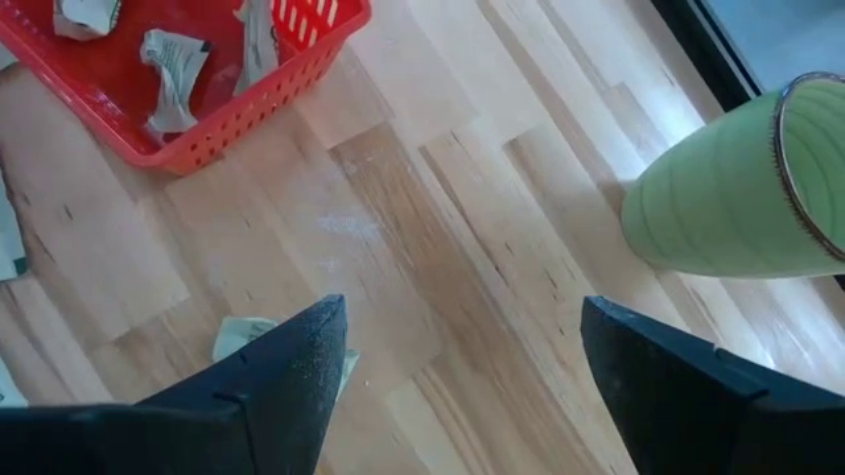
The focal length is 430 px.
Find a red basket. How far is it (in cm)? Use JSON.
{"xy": [95, 73], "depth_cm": 19.2}
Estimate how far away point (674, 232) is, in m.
0.222
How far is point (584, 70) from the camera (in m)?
0.287
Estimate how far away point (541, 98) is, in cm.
27.1
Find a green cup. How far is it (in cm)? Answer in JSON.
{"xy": [734, 205], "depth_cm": 18.6}
